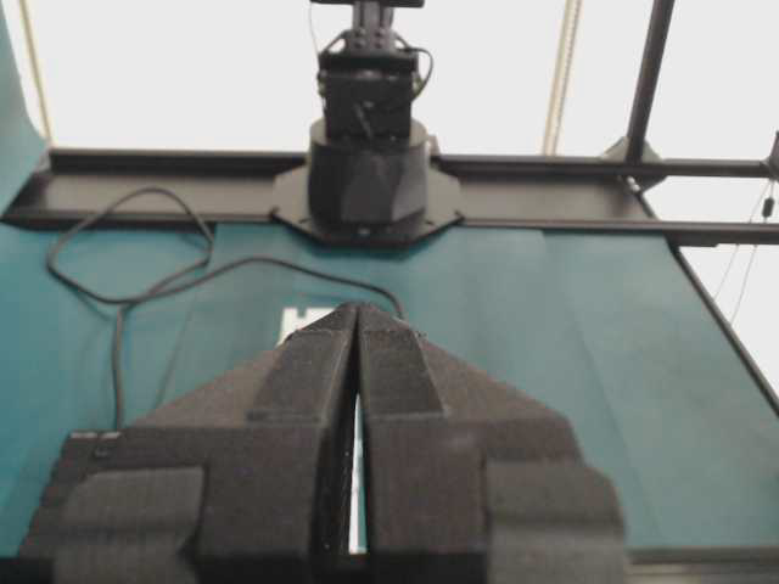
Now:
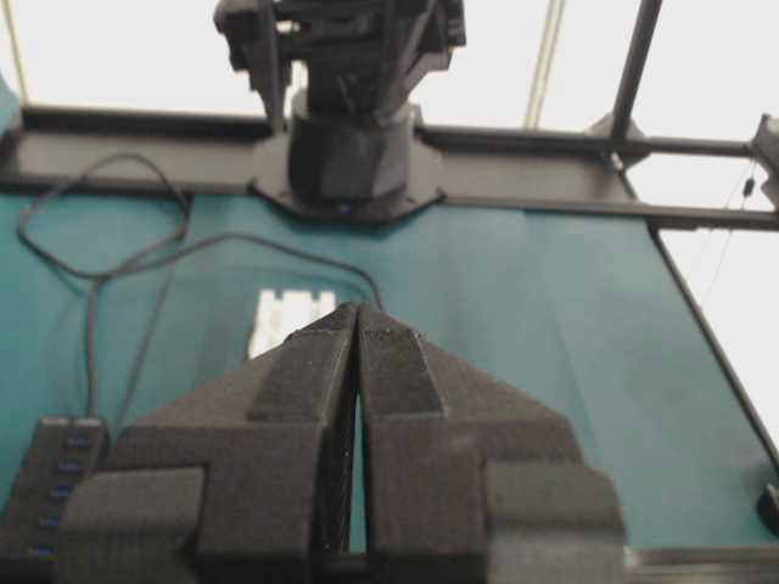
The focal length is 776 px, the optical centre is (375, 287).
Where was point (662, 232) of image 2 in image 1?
[683, 249]
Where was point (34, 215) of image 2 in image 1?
[62, 248]
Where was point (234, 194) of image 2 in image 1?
[256, 222]
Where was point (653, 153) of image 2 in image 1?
[669, 176]
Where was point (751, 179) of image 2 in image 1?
[770, 198]
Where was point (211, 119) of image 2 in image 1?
[232, 155]
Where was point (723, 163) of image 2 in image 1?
[741, 183]
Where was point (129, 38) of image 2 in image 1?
[152, 86]
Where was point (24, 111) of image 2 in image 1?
[51, 152]
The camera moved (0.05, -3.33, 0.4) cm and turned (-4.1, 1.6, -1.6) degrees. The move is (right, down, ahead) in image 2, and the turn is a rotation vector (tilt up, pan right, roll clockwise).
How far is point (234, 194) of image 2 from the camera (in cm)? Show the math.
Match in image 1: (256, 222)
Lens distortion: small
Without the rotation = (256, 222) rotated by (4.1, -1.6, 1.6) degrees = (235, 162)
Shift in y = 162 - 194 = -32 px
Pixels from centre = 162 - 287 = -125 px
Depth = (focal length * move down - pixels from centre * move ahead) / shift = (776 * (-3.33) - (-125) * 0.4) / (-32) = (-2584.08 - (-50)) / (-32) = -2534.08 / (-32) = 79.2 cm
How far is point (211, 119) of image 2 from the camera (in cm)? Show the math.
Match in image 1: (232, 155)
Lens distortion: small
Without the rotation = (232, 155) rotated by (4.1, -1.6, 1.6) degrees = (212, 92)
Shift in y = 92 - 119 = -27 px
Pixels from centre = 92 - 287 = -195 px
Depth = (focal length * move down - pixels from centre * move ahead) / shift = (776 * (-3.33) - (-195) * 0.4) / (-27) = (-2584.08 - (-78)) / (-27) = -2506.08 / (-27) = 92.8 cm
